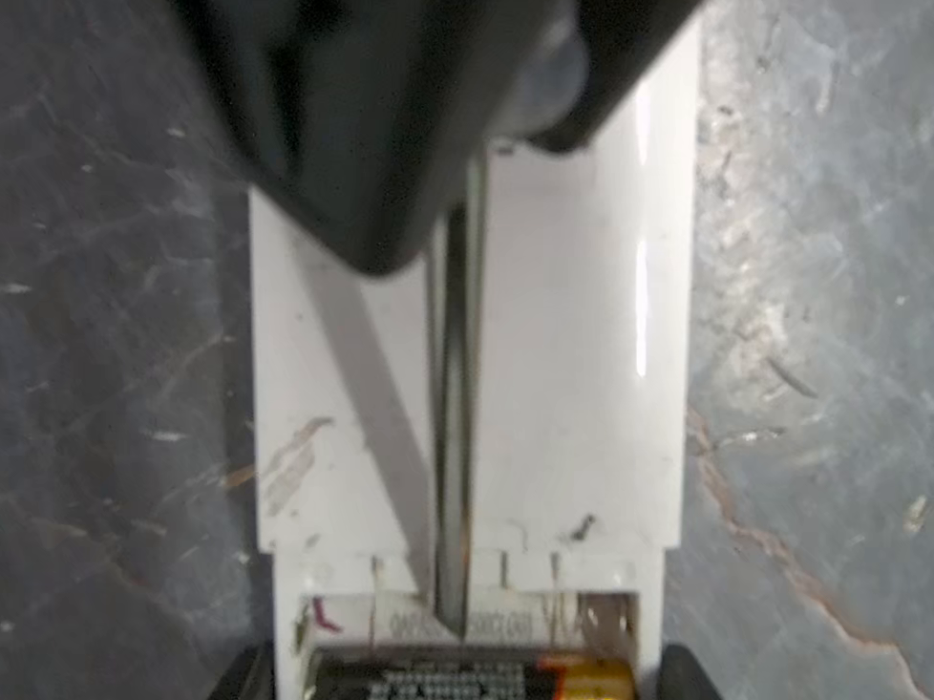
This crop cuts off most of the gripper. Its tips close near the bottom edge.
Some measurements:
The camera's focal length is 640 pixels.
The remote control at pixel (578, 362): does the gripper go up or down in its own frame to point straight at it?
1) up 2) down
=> 1)
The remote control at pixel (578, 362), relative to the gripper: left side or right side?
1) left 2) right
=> 2)
